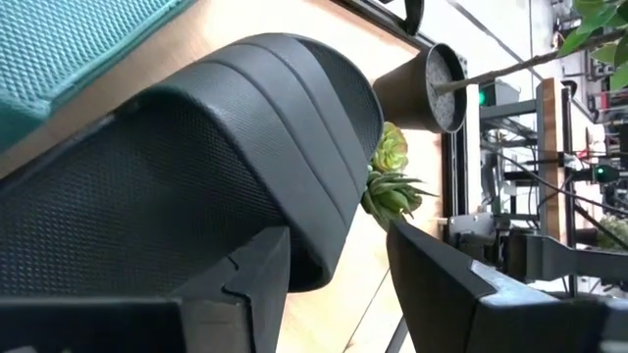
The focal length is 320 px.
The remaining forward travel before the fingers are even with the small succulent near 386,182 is 0.233 m.
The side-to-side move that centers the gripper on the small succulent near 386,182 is 0.067 m to the right.
